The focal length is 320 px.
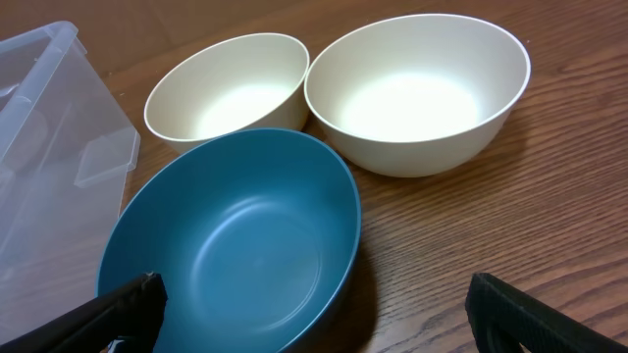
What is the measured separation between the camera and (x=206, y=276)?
24.4 cm

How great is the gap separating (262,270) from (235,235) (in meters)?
0.038

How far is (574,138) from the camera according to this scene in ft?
0.823

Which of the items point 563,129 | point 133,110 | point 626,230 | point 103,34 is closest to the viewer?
point 626,230

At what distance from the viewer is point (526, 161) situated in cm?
24.9

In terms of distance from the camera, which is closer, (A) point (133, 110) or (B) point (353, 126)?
(B) point (353, 126)

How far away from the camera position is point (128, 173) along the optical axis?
356 millimetres

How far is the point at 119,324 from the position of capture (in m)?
0.074

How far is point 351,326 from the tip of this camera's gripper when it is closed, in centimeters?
12.8

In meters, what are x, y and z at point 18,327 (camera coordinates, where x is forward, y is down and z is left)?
(0.181, 0.087, 0.168)

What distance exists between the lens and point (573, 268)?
0.636 feet

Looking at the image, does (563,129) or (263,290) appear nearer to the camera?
(263,290)

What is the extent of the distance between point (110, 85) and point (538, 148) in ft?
1.952

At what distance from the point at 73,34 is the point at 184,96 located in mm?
113

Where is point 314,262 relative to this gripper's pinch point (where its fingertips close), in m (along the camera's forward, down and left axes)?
(0.141, 0.030, -0.003)

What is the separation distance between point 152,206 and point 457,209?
0.747 feet

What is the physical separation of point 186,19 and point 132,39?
9.8cm

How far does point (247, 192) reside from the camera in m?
0.271

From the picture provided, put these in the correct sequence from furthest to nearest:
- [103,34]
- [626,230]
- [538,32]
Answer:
1. [103,34]
2. [538,32]
3. [626,230]

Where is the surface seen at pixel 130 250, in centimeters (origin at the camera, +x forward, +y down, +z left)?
(21.8, 5.2, 12.4)

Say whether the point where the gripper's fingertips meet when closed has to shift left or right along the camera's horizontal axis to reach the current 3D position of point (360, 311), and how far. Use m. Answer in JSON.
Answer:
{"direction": "right", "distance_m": 0.033}

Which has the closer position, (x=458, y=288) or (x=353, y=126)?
(x=458, y=288)

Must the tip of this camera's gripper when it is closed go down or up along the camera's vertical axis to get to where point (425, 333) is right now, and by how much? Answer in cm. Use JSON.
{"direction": "down", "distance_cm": 6.1}

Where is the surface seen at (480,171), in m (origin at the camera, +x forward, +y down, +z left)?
(0.253, -0.003, -0.135)

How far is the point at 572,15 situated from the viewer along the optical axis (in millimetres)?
350

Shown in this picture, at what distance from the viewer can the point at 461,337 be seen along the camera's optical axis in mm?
185

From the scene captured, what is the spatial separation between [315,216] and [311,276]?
4.5 centimetres
